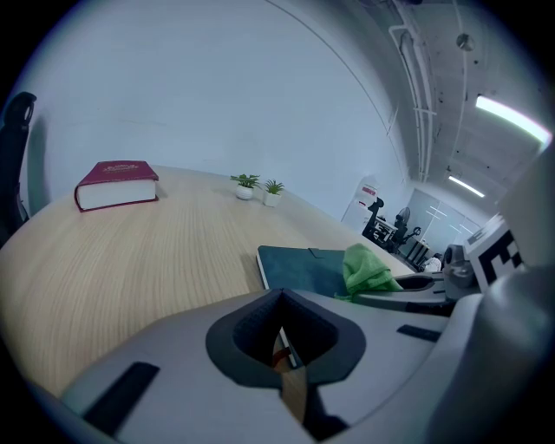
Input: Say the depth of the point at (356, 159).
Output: 1.379 m or so.
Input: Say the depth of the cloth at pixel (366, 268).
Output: 0.134 m or so.
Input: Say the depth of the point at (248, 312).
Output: 0.069 m or so.
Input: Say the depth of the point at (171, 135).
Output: 0.503 m or so.
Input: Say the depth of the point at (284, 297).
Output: 0.097 m or so.
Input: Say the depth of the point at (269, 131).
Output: 0.771 m or so.
